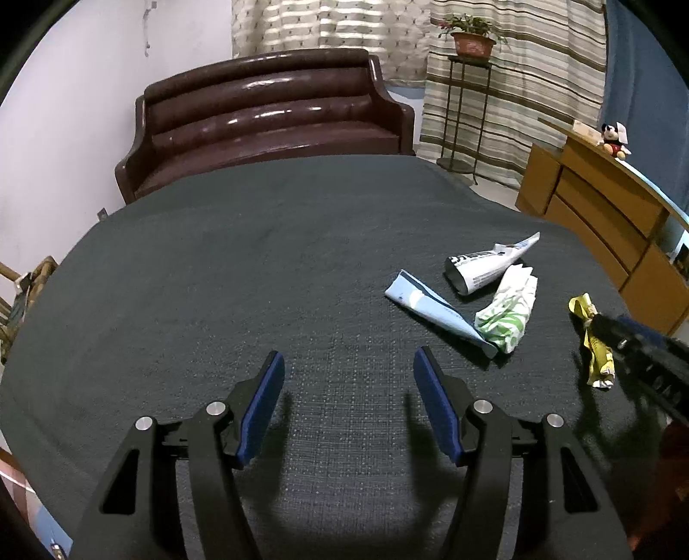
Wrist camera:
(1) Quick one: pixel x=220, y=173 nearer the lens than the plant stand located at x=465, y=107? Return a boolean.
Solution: true
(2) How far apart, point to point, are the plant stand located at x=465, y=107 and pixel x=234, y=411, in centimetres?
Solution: 212
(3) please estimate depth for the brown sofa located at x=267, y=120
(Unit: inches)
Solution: 58
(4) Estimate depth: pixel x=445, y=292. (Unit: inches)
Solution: 8
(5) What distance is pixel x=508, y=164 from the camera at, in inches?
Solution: 63
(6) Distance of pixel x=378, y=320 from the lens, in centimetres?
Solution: 18
